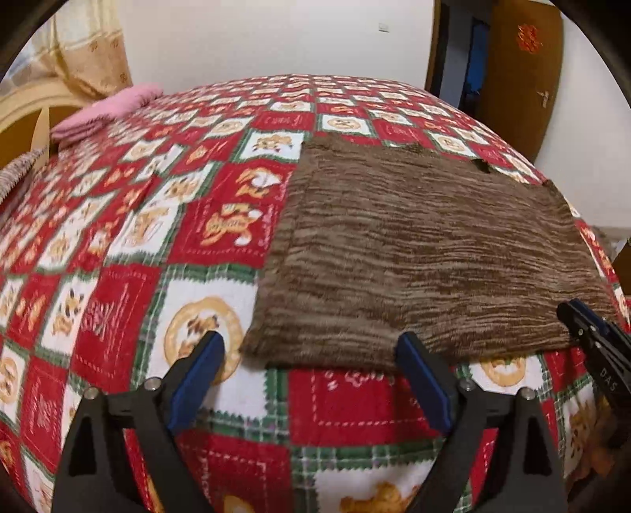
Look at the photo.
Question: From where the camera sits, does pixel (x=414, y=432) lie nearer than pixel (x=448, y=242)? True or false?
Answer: true

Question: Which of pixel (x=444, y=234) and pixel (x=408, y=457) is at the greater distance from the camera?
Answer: pixel (x=444, y=234)

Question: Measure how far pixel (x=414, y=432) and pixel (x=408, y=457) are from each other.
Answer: around 0.014 m

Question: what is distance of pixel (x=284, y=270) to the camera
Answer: around 0.148 m

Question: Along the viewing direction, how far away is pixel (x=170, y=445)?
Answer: around 0.043 m

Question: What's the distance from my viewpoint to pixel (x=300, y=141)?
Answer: around 0.285 m

